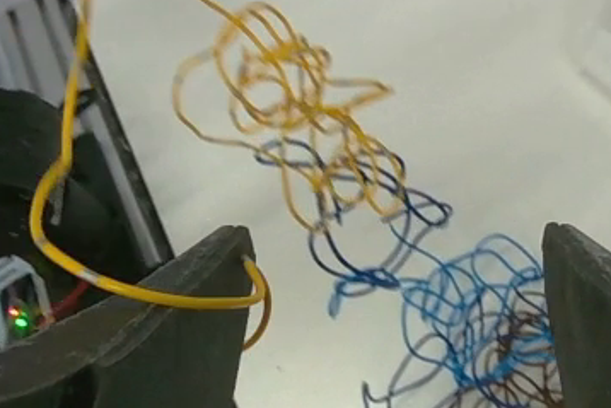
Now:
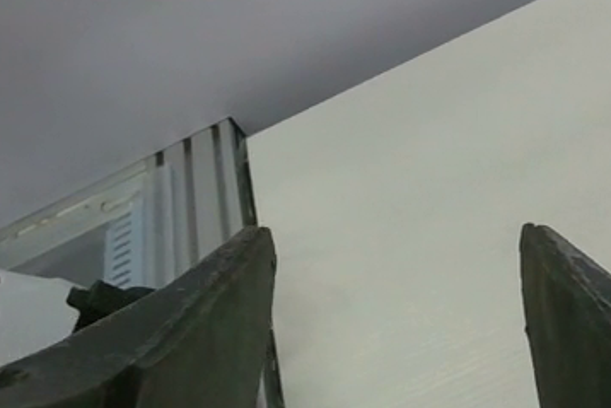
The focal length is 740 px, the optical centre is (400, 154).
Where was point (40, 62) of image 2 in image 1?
out of view
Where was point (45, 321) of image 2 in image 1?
out of view
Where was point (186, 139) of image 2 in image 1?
[10, 11]
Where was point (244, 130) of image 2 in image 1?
out of view
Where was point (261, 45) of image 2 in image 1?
out of view
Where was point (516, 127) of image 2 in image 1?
out of view
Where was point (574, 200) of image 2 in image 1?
[371, 2]
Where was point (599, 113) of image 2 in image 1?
out of view
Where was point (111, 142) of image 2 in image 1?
out of view
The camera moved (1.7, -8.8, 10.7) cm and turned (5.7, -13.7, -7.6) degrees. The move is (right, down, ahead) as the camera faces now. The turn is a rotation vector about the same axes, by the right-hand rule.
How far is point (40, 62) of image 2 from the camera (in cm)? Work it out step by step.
In image 1: out of view, so can't triangulate
Depth by eye ≈ 60.9 cm
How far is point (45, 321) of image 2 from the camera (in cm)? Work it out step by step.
In image 1: out of view, so can't triangulate
Depth by eye ≈ 35.6 cm
